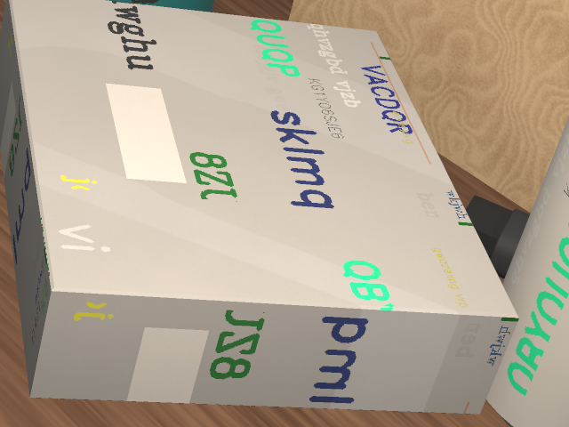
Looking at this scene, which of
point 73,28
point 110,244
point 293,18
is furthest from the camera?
point 293,18

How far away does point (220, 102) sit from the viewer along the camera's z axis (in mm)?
540

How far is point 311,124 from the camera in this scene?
54.3cm

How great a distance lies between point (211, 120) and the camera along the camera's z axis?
1.737 feet

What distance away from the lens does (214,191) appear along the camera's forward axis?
0.49 metres

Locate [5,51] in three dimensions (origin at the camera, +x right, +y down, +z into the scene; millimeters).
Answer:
(-98, -57, 563)

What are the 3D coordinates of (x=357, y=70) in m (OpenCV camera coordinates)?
(0.027, -0.052, 0.583)

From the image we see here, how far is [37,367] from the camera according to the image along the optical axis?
453 mm

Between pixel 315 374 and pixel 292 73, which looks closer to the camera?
pixel 315 374

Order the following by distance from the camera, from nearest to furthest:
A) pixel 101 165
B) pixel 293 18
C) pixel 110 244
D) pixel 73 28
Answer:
1. pixel 110 244
2. pixel 101 165
3. pixel 73 28
4. pixel 293 18

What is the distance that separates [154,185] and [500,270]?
140 mm

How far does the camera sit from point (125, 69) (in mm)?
543

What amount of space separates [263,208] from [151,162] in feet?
0.13

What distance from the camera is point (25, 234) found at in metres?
0.49

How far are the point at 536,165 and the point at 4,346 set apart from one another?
223mm

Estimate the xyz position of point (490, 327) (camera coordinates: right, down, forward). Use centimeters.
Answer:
(6.2, 3.4, 48.1)

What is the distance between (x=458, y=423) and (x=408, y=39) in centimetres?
18.2

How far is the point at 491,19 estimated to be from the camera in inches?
23.36

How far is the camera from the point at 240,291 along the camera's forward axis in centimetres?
45.7

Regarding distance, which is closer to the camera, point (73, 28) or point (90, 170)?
point (90, 170)

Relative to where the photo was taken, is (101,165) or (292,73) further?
(292,73)

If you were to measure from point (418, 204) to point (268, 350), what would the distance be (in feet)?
0.27
